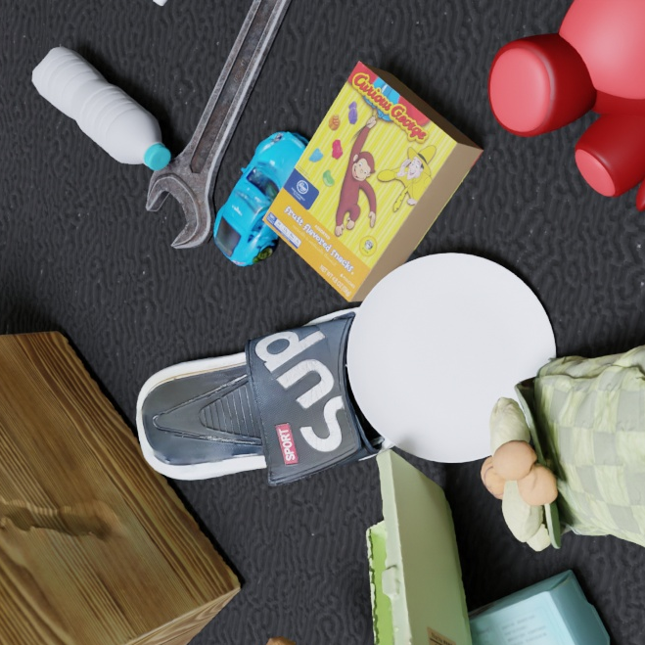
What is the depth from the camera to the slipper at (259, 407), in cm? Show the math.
Opposite edges: (143, 451), (350, 385)
Physical size parallel to the image plane ≈ 15.5 cm
Apparent size = √((350 - 143)² + (451 - 385)²) = 217 px
Focal length ≈ 900 px
Depth = focal length × physical size / apparent size = 900 × 15.5 / 217 = 64.3 cm
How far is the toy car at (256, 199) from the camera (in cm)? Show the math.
Opposite edges: (277, 131), (236, 265)
Physical size parallel to the image plane ≈ 10.0 cm
Apparent size = √((277 - 236)² + (265 - 131)²) = 140 px
Depth = focal length × physical size / apparent size = 900 × 10.0 / 140 = 64.3 cm
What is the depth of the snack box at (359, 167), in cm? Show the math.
Opposite edges: (424, 101), (310, 266)
Physical size parallel to the image plane ≈ 13.4 cm
Apparent size = √((424 - 310)² + (266 - 101)²) = 201 px
Depth = focal length × physical size / apparent size = 900 × 13.4 / 201 = 60.0 cm
